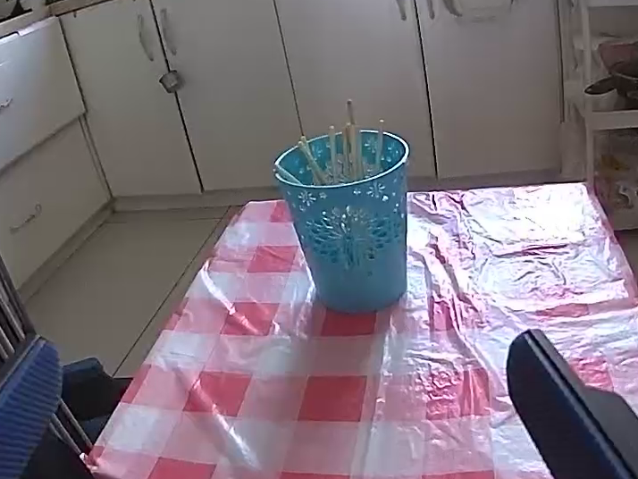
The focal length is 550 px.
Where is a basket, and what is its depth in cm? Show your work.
Position in the image: (352, 222)
Edges: (293, 221), (406, 221)
Apparent span = 406 − 293 = 113 px
Actual span ≈ 11.0 cm
Distance from the camera = focal length × actual span ÷ apparent span = 550 × 11.0 ÷ 113 = 53.5 cm
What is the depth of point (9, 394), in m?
0.09
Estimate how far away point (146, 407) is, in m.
0.48
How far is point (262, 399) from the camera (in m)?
0.48
